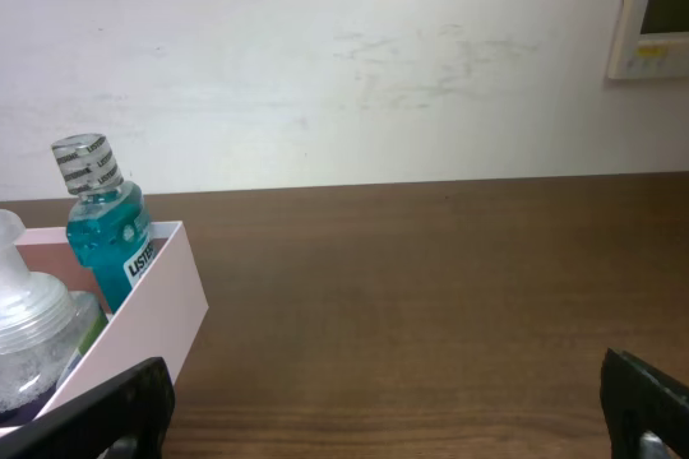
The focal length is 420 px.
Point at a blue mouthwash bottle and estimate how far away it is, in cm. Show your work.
Location: (109, 218)
Edges: (67, 232), (145, 207)
Apparent span = √((145 − 67)² + (232 − 207)²) = 82 px
Real span ≈ 5.2 cm
Depth = focal length × real span ÷ apparent span = 420 × 5.2 ÷ 82 = 26.6 cm
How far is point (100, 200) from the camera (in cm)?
27.1
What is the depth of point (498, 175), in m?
0.622
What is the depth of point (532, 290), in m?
0.394
